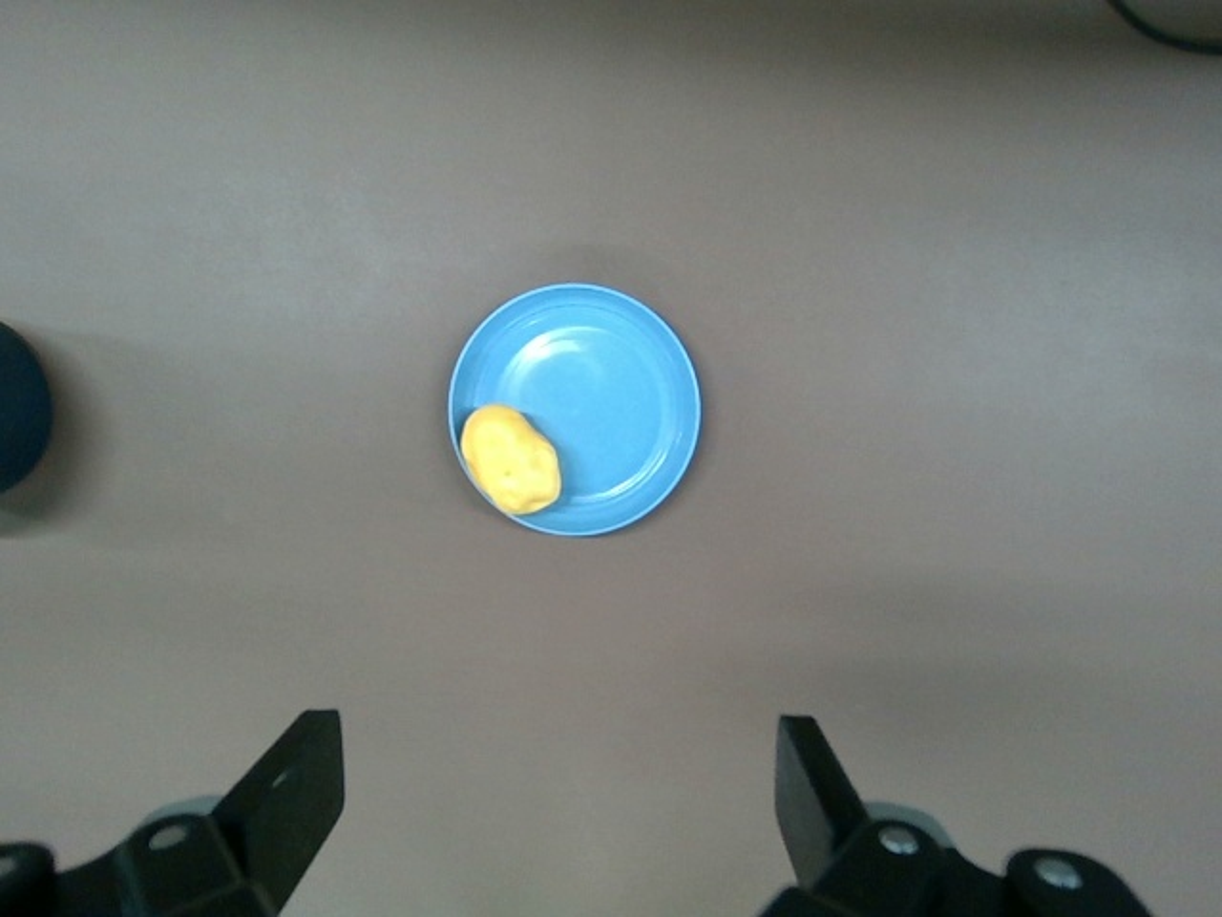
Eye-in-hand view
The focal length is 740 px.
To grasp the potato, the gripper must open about 63 mm.
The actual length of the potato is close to 92 mm.
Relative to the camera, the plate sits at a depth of 599 mm.
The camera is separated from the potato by 558 mm.
